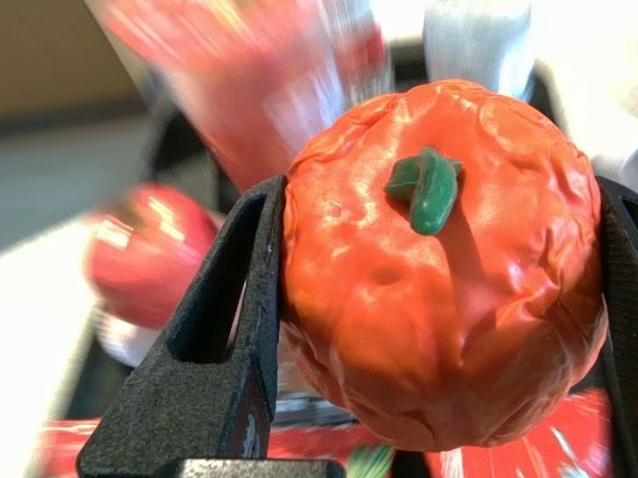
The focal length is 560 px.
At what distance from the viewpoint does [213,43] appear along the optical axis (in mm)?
232

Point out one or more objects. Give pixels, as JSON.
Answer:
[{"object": "wrinkled red-orange tomato", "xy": [444, 263]}]

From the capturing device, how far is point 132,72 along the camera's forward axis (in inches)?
19.29

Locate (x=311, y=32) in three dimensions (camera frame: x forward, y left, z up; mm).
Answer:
(243, 3, 90)

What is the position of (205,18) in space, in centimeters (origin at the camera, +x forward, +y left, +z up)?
(24.0, 4.8, 9.3)

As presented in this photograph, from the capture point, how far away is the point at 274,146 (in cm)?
27.2

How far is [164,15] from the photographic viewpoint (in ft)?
0.805

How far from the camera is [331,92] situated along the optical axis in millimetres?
276

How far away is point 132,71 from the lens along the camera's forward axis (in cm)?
48.8

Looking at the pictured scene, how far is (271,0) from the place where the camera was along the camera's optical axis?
240mm

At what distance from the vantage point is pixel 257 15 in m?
0.236
